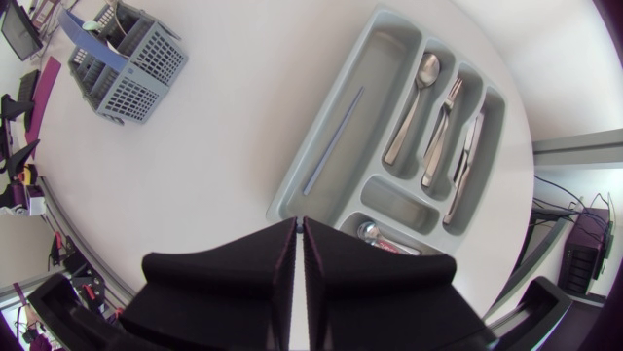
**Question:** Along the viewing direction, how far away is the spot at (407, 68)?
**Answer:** 270 millimeters.

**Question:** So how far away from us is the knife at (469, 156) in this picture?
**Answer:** 298 millimeters.

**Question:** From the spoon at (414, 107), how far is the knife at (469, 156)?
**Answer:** 134 millimeters.

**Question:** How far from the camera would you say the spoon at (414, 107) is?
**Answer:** 304 millimeters.

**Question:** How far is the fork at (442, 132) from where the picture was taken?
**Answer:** 299 millimeters.

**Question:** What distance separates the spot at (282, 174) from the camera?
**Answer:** 306 millimeters.

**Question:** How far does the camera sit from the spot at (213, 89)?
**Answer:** 310 millimeters.

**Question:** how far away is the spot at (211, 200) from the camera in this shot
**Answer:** 305 millimeters.

